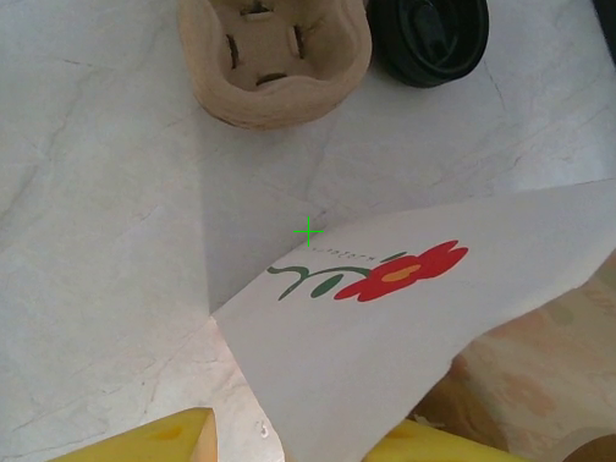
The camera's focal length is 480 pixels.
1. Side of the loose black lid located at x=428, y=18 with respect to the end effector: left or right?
right
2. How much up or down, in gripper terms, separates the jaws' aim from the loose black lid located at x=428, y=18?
up by 72mm
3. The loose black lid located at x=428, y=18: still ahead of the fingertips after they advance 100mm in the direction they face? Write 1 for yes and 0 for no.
1
